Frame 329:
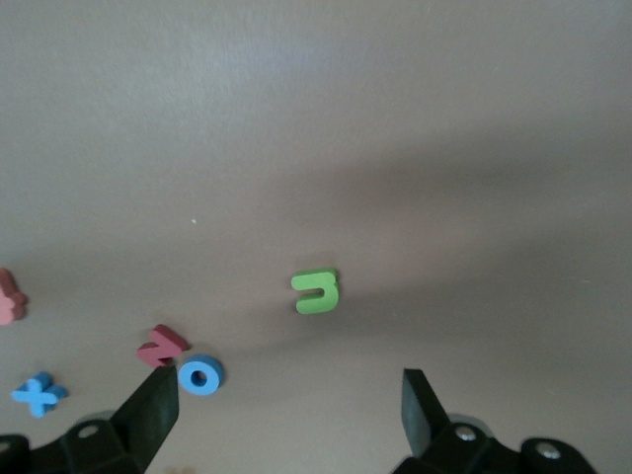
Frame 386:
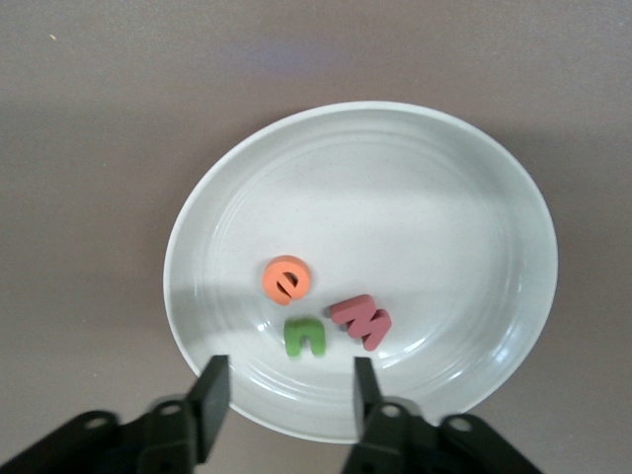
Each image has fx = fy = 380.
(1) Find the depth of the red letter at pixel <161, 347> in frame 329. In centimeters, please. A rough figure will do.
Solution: 23 cm
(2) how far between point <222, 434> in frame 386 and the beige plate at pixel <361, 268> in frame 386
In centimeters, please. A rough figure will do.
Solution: 16 cm
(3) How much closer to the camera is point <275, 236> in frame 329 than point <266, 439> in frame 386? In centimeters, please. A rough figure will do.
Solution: 6 cm
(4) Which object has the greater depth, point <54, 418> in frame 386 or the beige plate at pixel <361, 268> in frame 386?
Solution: point <54, 418> in frame 386
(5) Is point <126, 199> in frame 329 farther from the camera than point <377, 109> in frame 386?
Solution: yes
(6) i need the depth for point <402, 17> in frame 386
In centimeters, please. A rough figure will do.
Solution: 17 cm
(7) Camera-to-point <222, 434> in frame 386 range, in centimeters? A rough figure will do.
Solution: 27 cm
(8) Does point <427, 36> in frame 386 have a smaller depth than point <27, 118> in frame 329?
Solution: yes
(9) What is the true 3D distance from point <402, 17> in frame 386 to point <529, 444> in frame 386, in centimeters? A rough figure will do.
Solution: 29 cm
